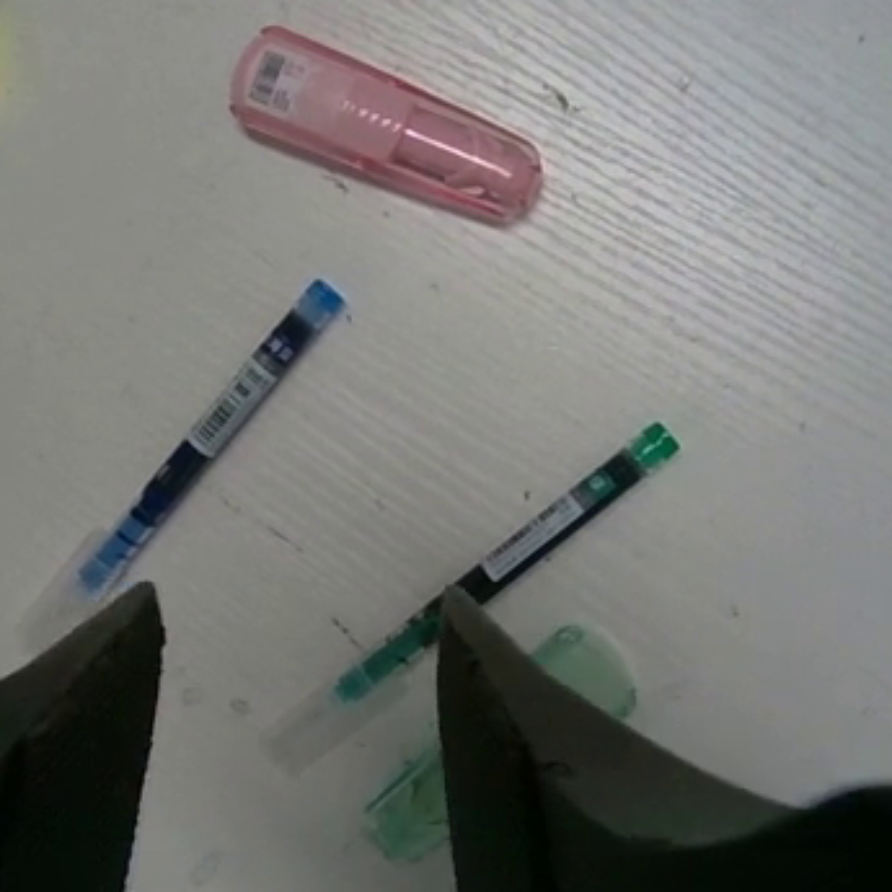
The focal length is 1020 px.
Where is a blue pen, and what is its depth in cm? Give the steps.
Position in the image: (321, 303)
Edges: (81, 593), (331, 290)
Apparent span = √((331 - 81)² + (593 - 290)²) = 393 px
Actual span ≈ 11.5 cm
Depth = focal length · actual span / apparent span = 1020 · 11.5 / 393 = 29.8 cm
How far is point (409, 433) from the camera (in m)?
0.278
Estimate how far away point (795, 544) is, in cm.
25.7
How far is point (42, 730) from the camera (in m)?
0.092
